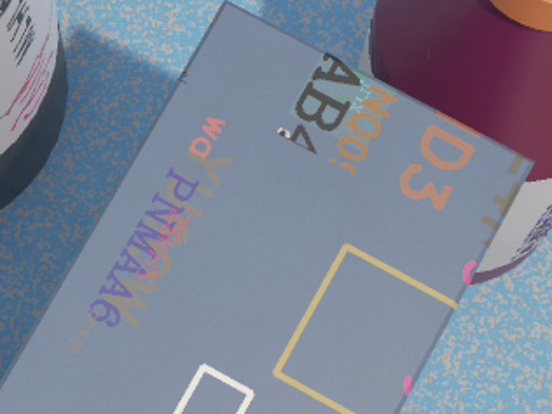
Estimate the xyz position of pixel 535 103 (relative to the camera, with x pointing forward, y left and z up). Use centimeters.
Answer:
(36.8, -4.6, 1.8)

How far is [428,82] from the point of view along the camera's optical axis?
1.230 feet

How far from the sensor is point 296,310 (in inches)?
12.53

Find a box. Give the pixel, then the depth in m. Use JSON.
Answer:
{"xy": [233, 341], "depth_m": 0.317}

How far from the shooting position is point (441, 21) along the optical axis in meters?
0.366

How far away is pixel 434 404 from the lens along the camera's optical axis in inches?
19.03

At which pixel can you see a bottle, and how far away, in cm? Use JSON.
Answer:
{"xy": [531, 20], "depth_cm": 34.4}

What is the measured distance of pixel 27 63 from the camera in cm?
42.4

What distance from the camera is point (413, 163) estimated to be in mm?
325

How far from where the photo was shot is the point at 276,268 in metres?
0.320

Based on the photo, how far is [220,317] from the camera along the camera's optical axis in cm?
31.8
